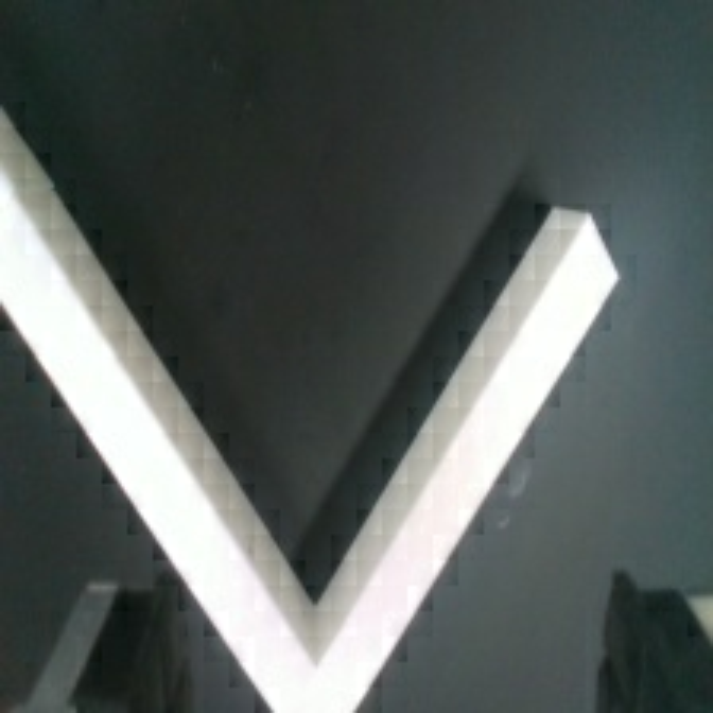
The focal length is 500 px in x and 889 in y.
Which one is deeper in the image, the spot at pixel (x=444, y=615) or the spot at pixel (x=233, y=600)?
The spot at pixel (x=444, y=615).
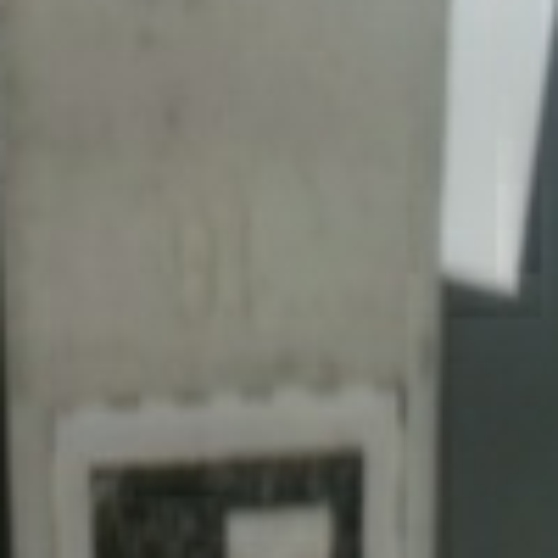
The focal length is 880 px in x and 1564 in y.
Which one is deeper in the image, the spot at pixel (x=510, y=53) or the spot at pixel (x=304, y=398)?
The spot at pixel (x=510, y=53).
